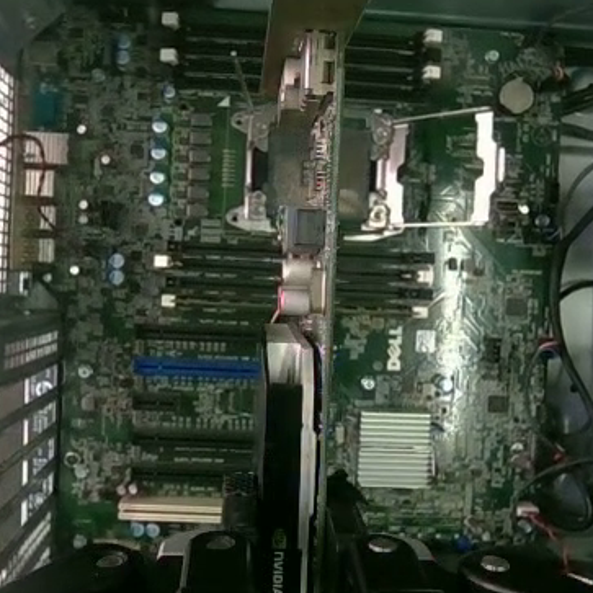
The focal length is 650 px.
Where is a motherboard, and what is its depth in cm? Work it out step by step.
Pixel: (165, 273)
Edge pixels: (47, 278), (542, 287)
Size in the image = √((542 − 47)² + (287 − 278)²) = 495 px
Real size ≈ 29.0 cm
Depth = focal length × real size ÷ size in the image = 650 × 29.0 ÷ 495 = 38.1 cm
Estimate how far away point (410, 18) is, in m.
0.37
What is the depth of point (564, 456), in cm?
37.8
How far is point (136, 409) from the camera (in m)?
0.37
